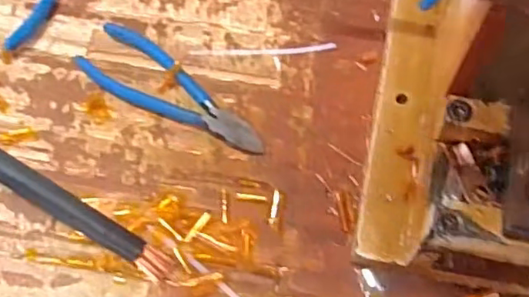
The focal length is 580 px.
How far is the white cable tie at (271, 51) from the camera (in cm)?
44.5
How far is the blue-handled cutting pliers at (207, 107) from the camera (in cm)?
42.9
